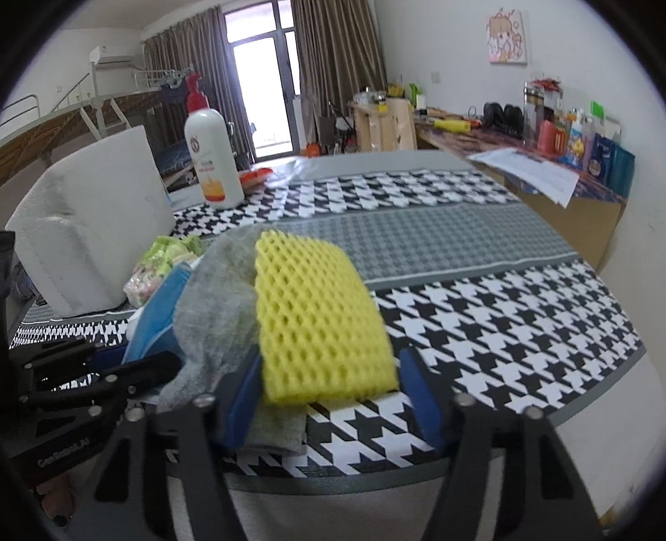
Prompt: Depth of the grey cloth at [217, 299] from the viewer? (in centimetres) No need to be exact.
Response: 11 cm or so.

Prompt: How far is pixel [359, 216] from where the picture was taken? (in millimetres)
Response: Somewhere near 258 mm.

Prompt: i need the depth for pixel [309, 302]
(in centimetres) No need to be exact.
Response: Approximately 13 cm.

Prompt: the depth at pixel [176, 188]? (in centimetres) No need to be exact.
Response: It's about 250 cm away.

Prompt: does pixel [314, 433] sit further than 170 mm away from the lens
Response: no

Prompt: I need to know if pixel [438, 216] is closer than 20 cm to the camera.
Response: no

